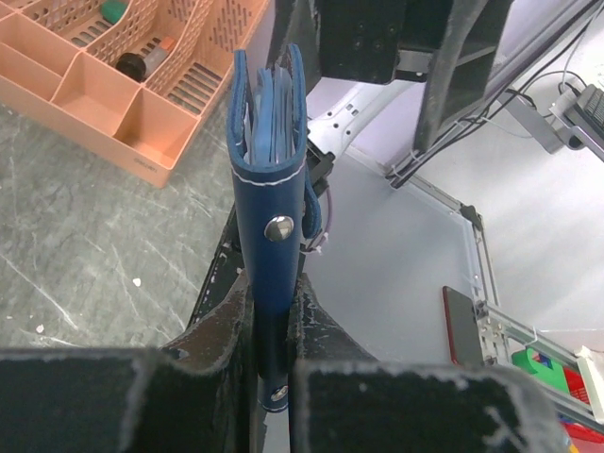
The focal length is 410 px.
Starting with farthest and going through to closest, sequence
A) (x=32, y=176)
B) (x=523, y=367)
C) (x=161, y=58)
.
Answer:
1. (x=523, y=367)
2. (x=161, y=58)
3. (x=32, y=176)

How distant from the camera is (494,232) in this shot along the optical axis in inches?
51.26

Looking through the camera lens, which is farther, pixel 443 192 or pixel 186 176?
pixel 443 192

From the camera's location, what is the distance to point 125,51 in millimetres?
651

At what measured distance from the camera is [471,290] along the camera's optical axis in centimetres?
82.8

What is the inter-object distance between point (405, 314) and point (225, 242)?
1.076 ft

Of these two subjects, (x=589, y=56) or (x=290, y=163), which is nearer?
(x=290, y=163)

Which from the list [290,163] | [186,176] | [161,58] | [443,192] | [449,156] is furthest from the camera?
[449,156]

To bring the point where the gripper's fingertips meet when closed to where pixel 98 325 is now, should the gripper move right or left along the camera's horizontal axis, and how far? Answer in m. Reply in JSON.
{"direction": "left", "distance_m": 0.206}

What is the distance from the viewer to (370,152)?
2.887 feet

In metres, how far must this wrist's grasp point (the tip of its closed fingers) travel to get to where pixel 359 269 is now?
0.547

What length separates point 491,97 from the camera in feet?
2.350

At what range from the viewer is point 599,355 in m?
0.827

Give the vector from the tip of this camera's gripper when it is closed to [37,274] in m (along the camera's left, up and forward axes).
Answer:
(0.268, -0.031, 0.268)

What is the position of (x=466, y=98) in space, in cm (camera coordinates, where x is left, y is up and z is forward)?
(-7.3, 5.7, 18.1)

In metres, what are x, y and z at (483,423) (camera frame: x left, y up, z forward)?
(-0.014, -0.015, 0.031)

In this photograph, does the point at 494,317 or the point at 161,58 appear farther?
the point at 494,317

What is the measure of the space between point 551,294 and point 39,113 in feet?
5.486

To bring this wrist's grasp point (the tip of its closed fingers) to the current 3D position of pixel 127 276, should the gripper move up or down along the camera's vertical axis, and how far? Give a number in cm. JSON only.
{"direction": "down", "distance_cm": 4.0}

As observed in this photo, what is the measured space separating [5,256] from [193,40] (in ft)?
1.503

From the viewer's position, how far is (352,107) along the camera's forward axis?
0.524 meters

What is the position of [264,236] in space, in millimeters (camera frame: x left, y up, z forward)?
(8, -2, 88)

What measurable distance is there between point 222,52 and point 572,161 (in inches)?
37.14

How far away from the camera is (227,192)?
0.621 metres

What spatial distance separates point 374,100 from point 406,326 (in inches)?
14.32

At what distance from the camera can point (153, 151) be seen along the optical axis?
1.893 ft
